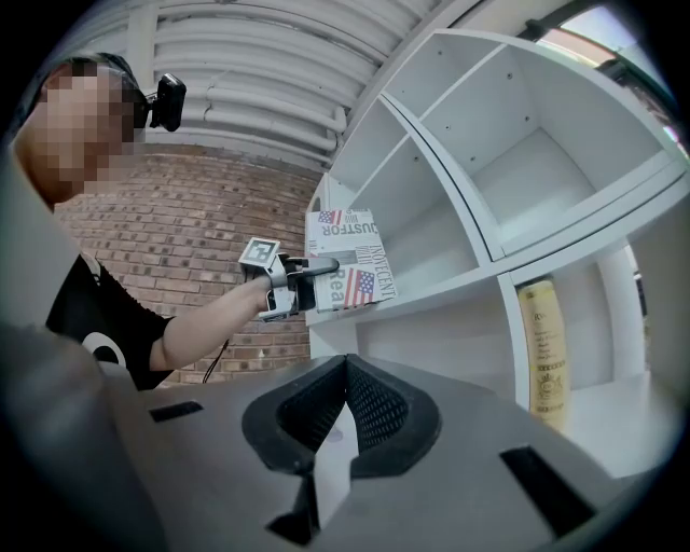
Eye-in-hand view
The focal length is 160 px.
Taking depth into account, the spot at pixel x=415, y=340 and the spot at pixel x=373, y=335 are 23.6 cm apart.
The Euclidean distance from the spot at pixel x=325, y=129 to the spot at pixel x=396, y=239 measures 127.1 cm.
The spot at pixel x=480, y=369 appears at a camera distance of 34.4 cm.
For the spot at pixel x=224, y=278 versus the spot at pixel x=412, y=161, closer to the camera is the spot at pixel x=412, y=161.
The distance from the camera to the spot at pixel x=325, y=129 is 112.2 cm.
